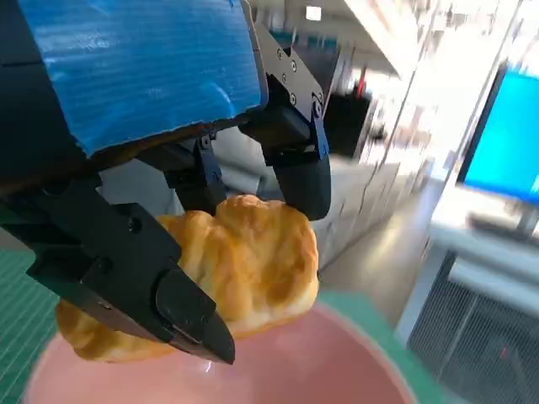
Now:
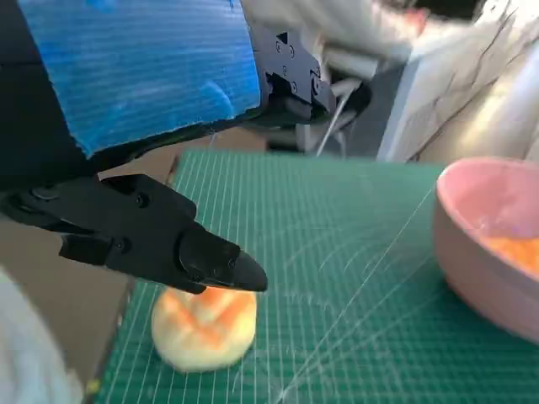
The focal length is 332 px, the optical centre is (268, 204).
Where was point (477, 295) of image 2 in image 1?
out of view
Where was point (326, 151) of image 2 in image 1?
hidden
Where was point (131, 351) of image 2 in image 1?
out of view
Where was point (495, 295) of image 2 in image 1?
out of view
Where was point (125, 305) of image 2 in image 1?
out of view
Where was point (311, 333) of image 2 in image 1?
out of view
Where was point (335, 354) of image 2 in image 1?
out of view
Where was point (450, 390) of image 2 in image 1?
out of view
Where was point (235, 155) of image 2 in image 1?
out of view
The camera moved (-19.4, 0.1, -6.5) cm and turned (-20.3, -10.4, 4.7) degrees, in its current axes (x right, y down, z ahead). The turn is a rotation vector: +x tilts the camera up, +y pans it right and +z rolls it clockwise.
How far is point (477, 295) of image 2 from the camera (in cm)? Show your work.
Match in image 1: out of view, so can't triangulate
Estimated depth ≈ 24.1 cm
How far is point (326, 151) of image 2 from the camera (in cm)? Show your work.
Match in image 1: hidden, so can't triangulate
Estimated depth ≈ 105.5 cm
